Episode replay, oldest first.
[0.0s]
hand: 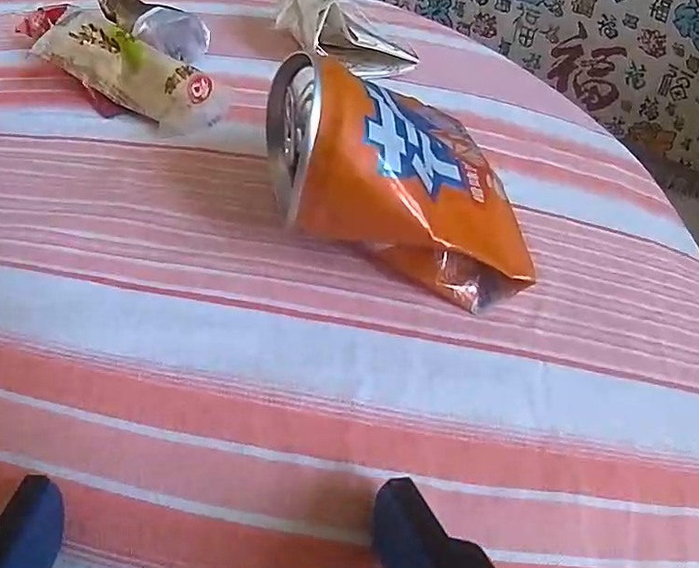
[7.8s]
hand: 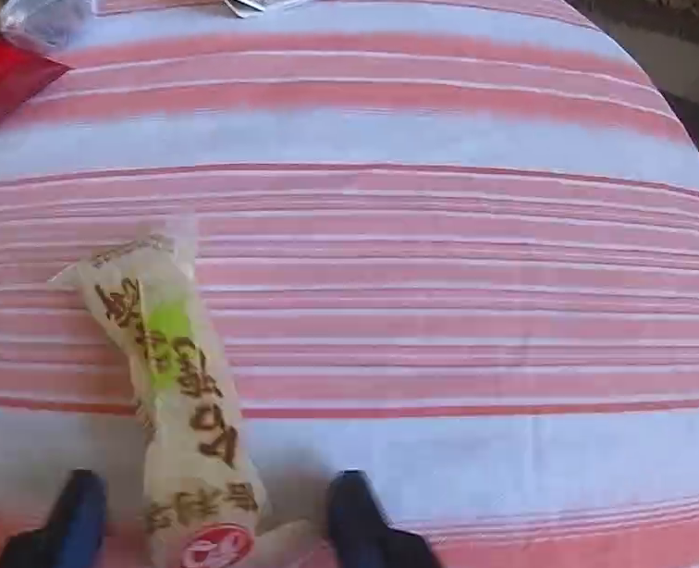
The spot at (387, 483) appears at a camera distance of 6 in.
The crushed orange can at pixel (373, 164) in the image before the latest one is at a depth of 6 in.
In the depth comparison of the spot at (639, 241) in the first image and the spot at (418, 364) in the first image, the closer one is the spot at (418, 364) in the first image.
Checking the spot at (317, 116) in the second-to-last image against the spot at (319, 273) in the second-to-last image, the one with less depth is the spot at (317, 116) in the second-to-last image.
